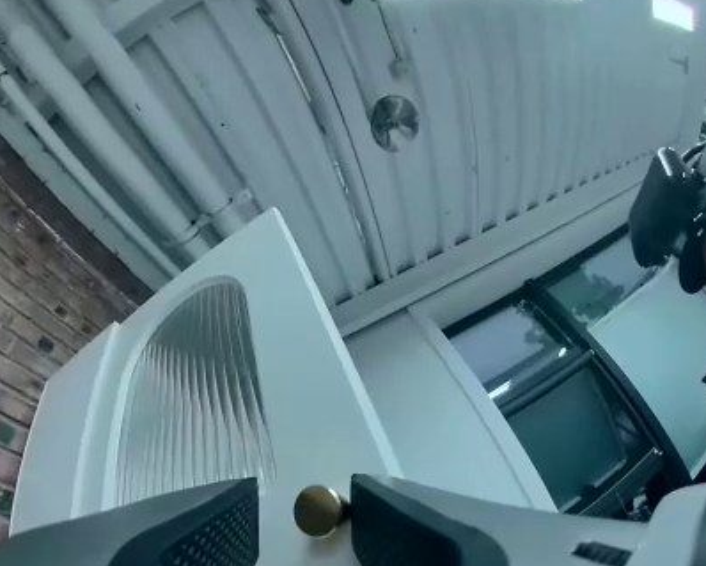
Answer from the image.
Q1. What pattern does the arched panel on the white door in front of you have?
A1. It has vertical ribs or flutes running along it.

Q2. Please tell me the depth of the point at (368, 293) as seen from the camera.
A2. 1.88 m

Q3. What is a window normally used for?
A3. It lets in daylight and lets people see outside.

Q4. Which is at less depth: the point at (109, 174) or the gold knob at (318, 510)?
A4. The gold knob at (318, 510)

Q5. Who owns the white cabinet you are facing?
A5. I can't tell from the photo.

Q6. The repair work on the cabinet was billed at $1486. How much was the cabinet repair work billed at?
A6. $1486

